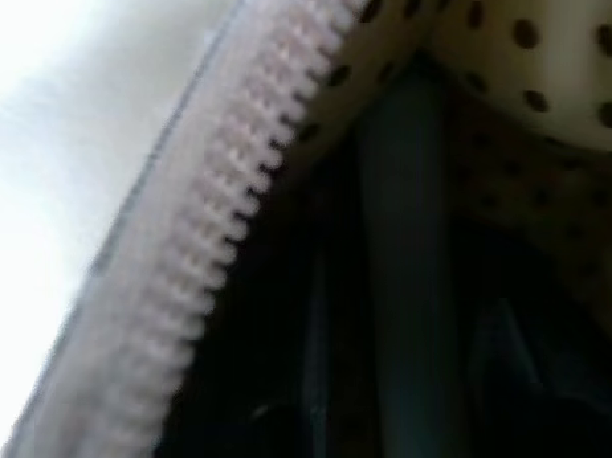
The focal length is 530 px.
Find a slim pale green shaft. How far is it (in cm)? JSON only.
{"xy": [407, 273], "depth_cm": 8.0}
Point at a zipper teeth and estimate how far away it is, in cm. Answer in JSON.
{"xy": [269, 139], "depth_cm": 5.1}
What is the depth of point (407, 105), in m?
0.079
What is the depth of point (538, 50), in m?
0.062
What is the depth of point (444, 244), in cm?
8.1
